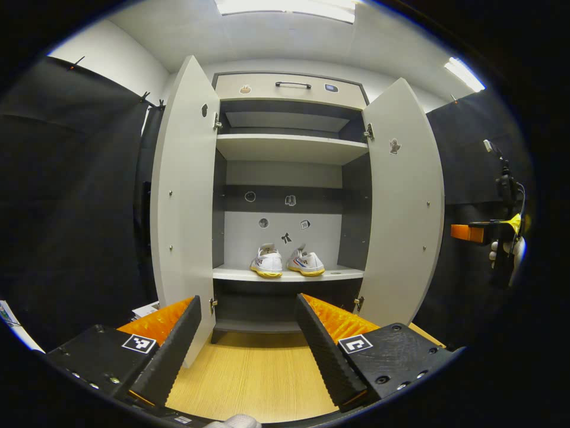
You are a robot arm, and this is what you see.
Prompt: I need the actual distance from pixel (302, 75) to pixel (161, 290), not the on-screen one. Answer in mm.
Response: Just about 723 millimeters.

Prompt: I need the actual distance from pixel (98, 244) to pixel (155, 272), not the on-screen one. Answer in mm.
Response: Just about 703 millimeters.

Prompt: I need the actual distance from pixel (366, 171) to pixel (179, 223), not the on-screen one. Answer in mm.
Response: Just about 531 millimeters.

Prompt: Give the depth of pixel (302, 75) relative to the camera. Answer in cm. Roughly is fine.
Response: Roughly 46 centimeters.

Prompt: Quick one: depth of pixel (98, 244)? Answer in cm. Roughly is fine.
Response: It's roughly 52 centimeters from the lens.

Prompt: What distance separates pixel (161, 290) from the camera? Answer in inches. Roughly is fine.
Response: Close to 8 inches.

